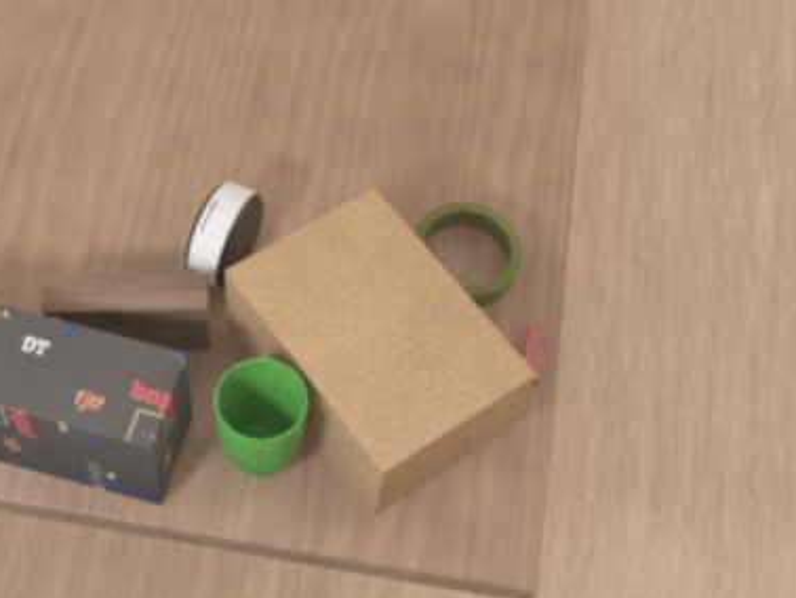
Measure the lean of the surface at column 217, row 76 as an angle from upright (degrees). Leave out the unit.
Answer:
90
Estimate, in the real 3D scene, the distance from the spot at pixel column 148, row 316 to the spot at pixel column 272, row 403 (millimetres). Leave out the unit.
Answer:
120
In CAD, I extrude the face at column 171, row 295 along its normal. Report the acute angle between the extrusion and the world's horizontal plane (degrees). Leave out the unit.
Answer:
90
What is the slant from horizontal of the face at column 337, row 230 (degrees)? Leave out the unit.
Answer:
0
